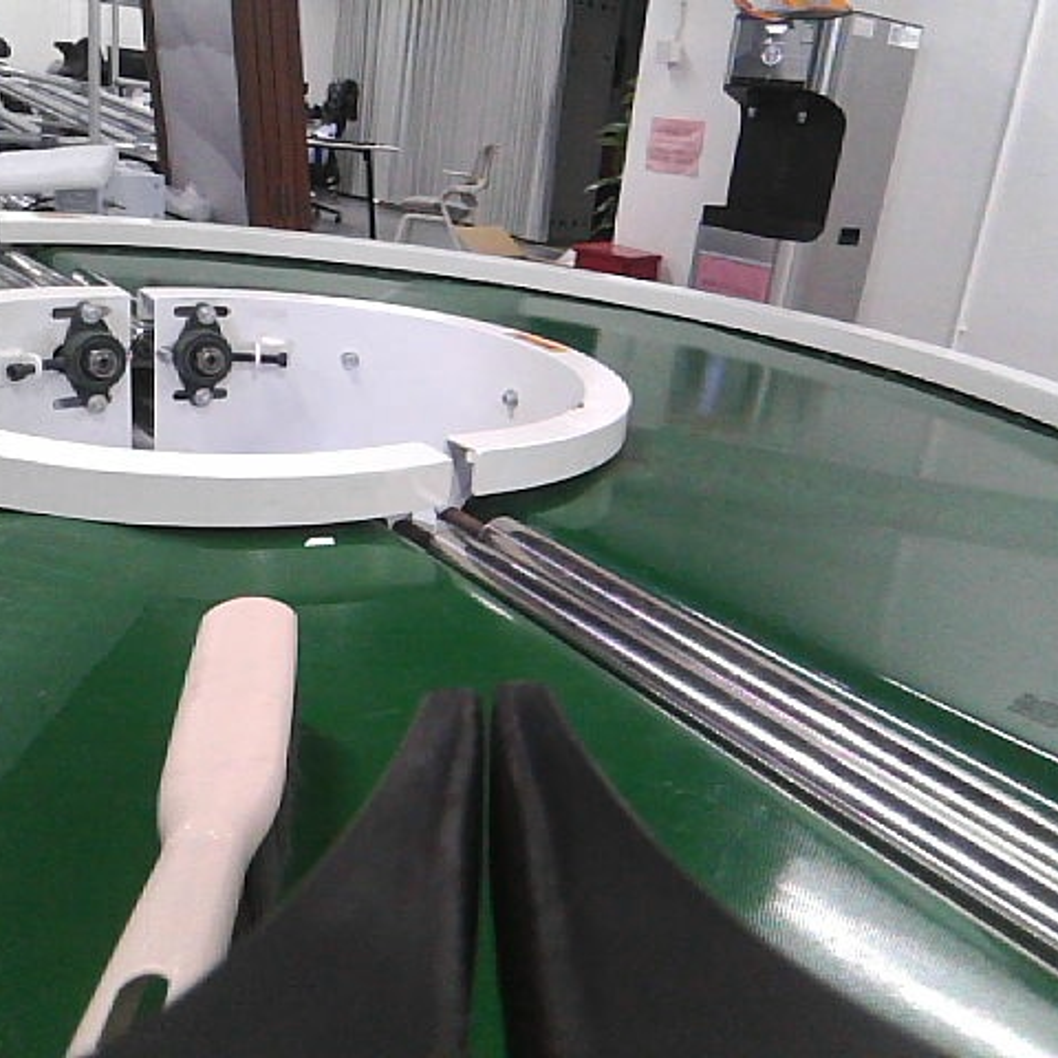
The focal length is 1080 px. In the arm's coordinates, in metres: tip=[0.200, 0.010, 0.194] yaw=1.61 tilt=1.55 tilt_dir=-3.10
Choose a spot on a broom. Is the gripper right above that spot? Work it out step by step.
Broom: at (228, 759)
Spot straight below the gripper: below the image
Error right in the image ≈ -0.061 m
Error up in the image ≈ 0.178 m
Image right, in the arm's axes = (cos(yaw), sin(yaw)) = (cos(1.61), sin(1.61)) = (-0.039, 0.999)
Image up, in the arm's axes = (-sin(yaw), cos(yaw)) = (-0.999, -0.039)
Move = error right * image right + error up * image up = -0.061 * (-0.039, 0.999) + 0.178 * (-0.999, -0.039) = (-0.175, -0.068) m
New position = tip + move = (0.200, 0.010) + (-0.175, -0.068) = (0.025, -0.058) m
Length of the move = sqrt((-0.175)^2 + (-0.068)^2) = 0.188 m
Lined up (within 0.02 m)? 0.188 >= 0.02, so no
